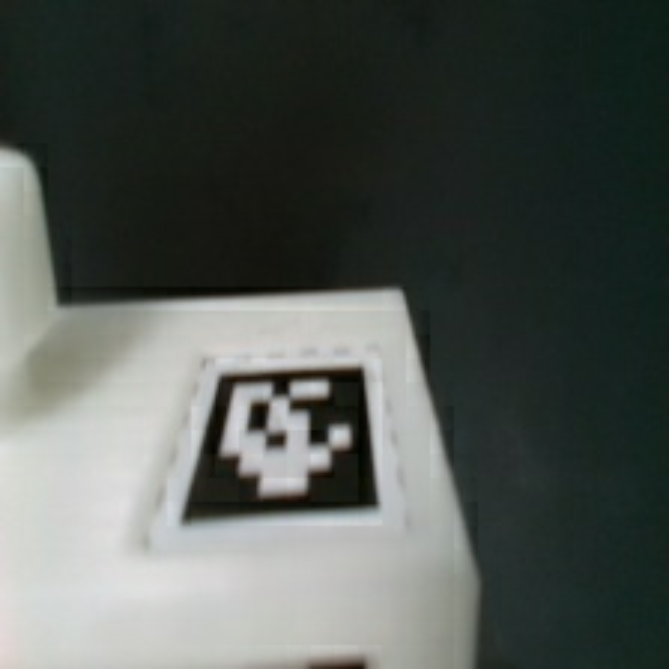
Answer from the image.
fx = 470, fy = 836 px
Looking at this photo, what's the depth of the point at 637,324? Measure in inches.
It's about 5 inches away.
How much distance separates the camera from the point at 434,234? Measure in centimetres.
It's roughly 13 centimetres from the lens.
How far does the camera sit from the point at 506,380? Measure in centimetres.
Estimated at 14 centimetres.
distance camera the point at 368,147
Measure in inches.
5 inches.
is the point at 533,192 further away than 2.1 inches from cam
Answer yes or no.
Yes.
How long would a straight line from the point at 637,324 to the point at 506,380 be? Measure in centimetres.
That's roughly 4 centimetres.
